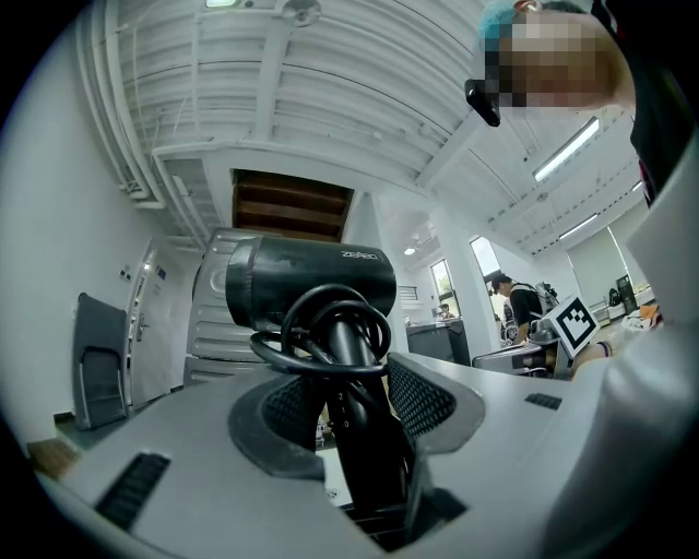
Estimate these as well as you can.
Who is nearer to the camera, pixel (x=457, y=187) or pixel (x=228, y=153)?
[A] pixel (x=457, y=187)
[B] pixel (x=228, y=153)
Answer:
B
In this image, is pixel (x=455, y=336) over 4 meters away from the camera?
[A] Yes
[B] No
Answer:
B
Identify the one closer to the camera: pixel (x=377, y=129) or pixel (x=476, y=216).
[A] pixel (x=476, y=216)
[B] pixel (x=377, y=129)
Answer:
B
Camera-wise, pixel (x=440, y=187) or pixel (x=383, y=167), which is closer?
[A] pixel (x=383, y=167)
[B] pixel (x=440, y=187)
Answer:
A
